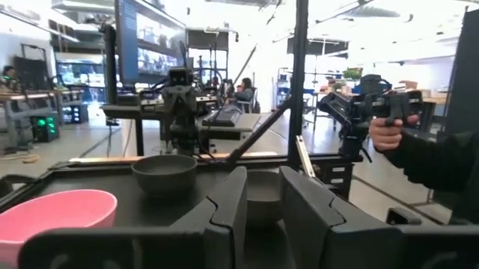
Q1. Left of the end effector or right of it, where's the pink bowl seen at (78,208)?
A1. Left

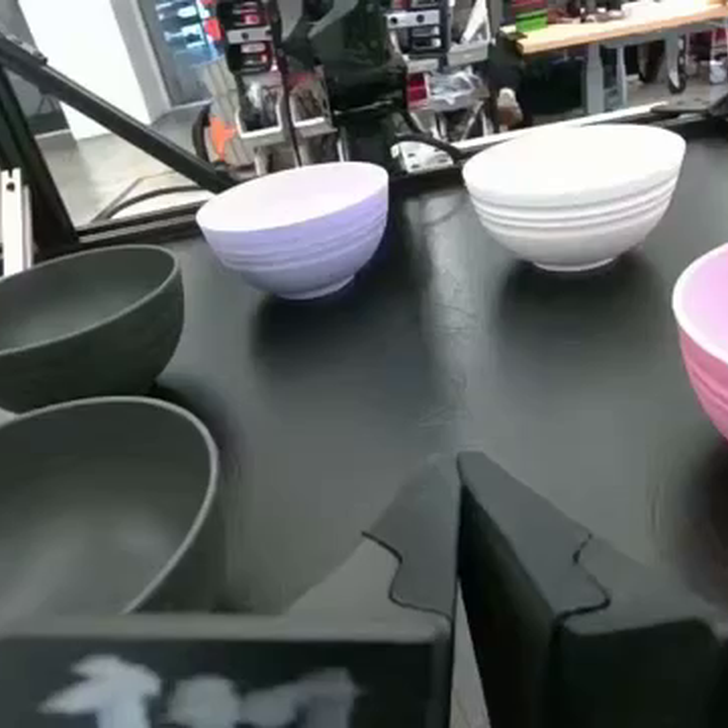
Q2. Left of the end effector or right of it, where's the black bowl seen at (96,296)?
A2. Left

